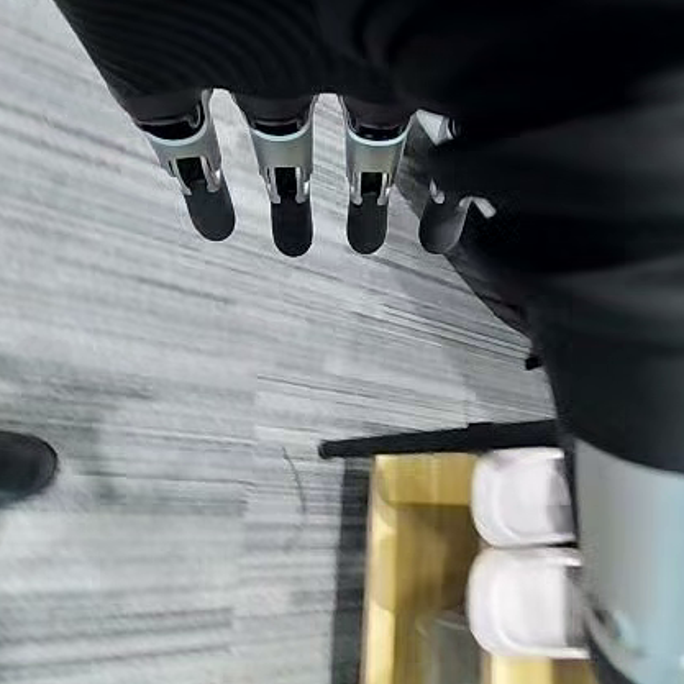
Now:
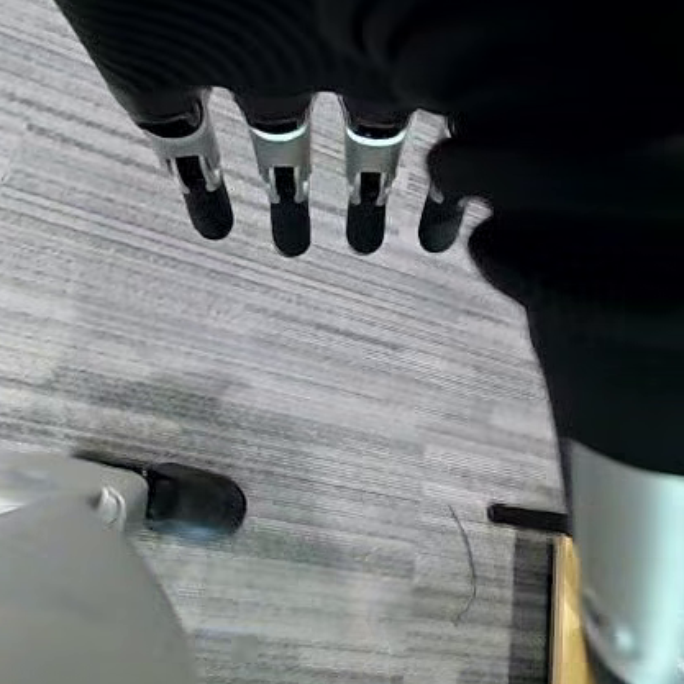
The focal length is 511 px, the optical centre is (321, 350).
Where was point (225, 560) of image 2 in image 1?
[35, 519]
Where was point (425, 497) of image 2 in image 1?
[258, 441]
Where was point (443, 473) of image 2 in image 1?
[276, 417]
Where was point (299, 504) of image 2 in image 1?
[121, 457]
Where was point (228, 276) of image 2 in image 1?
[34, 226]
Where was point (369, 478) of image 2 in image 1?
[200, 426]
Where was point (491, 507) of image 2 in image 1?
[321, 445]
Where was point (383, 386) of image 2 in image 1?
[209, 337]
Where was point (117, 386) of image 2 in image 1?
out of view
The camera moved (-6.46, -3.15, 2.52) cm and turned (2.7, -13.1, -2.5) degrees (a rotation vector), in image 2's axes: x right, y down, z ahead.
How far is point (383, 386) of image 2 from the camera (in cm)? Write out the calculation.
In image 1: (209, 337)
Lens distortion: small
Corrected for the turn = (209, 337) rotated by (-2.7, 13.1, 2.5) degrees = (328, 359)
Parallax in x = 328 - 383 = -55 px
Pixels from centre = 328 - 321 = 7 px
Depth = (focal length * move right - pixels from centre * move ahead) / parallax = (511 * (-6.46) - 7 * 2.52) / (-55) = (-3301.06 - 17.64) / (-55) = -3318.7 / (-55) = 60.3 cm
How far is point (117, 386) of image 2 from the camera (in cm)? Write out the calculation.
In image 1: out of view, so can't triangulate
Depth by eye ~ 52.2 cm
